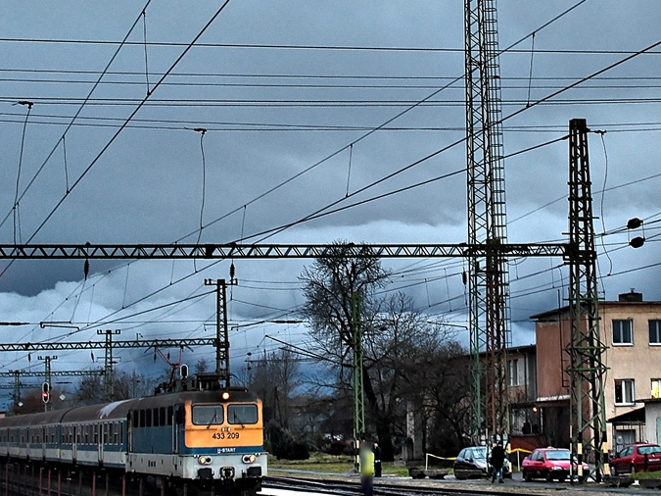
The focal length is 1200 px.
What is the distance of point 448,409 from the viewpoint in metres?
72.0

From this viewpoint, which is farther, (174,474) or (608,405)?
(608,405)

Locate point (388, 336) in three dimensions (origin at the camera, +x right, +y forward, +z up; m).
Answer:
(3.39, 70.15, -5.20)

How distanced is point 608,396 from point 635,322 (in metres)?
4.94

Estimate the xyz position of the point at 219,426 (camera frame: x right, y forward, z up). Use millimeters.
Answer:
(-3234, 35112, -5228)

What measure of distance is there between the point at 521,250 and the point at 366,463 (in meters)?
16.4

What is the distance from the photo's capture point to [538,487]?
40129mm

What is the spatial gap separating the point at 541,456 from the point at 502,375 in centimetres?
360

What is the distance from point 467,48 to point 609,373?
2889cm

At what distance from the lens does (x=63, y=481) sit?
5351cm

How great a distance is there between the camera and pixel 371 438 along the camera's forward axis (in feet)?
218

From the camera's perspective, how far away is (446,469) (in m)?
60.5

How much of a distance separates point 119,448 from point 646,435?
32996mm

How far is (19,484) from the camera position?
36.6 meters

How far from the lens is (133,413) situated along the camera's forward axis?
40.0 metres

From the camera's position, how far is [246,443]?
117ft

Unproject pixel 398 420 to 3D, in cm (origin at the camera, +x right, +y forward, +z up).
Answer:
(397, 7028, -1010)

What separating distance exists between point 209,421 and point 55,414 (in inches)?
849

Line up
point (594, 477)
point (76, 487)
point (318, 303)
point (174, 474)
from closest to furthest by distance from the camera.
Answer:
1. point (174, 474)
2. point (594, 477)
3. point (76, 487)
4. point (318, 303)

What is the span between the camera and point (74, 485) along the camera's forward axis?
50.6 metres

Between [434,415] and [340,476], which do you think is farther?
[434,415]

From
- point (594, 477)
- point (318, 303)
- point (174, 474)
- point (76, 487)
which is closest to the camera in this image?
point (174, 474)

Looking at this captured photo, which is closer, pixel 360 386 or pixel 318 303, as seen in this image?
pixel 360 386
